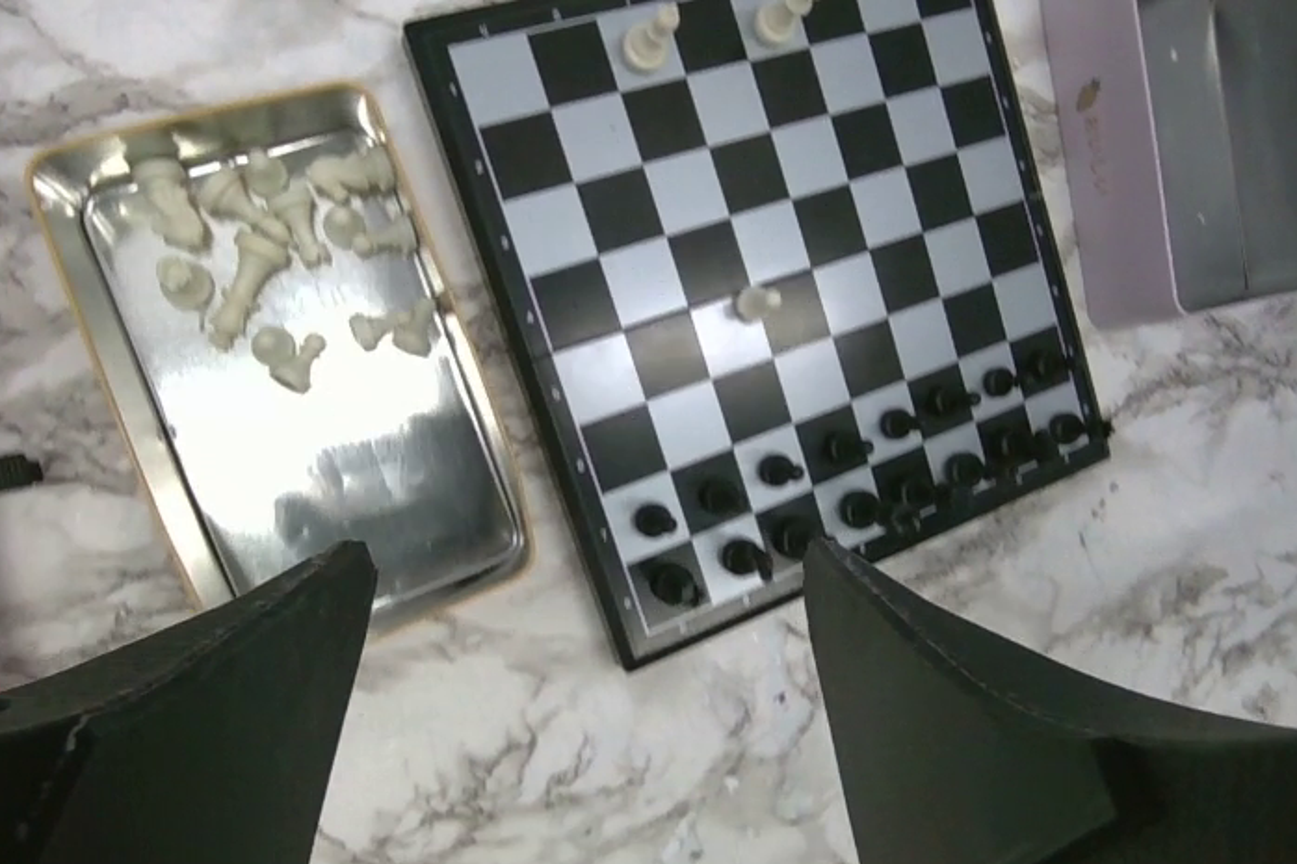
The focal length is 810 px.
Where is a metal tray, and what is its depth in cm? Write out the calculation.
Position in the image: (368, 463)
Endpoints: (122, 426), (446, 297)
Apparent size = √((446 − 122)² + (426 − 297)²) = 349 px
Physical size ≈ 13.4 cm
Depth = focal length × physical size / apparent size = 810 × 13.4 / 349 = 31.1 cm
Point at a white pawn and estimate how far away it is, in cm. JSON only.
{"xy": [647, 41], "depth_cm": 34.0}
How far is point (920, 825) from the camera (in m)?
0.09
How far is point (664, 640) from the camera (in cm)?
35.4
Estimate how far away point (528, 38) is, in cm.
33.0
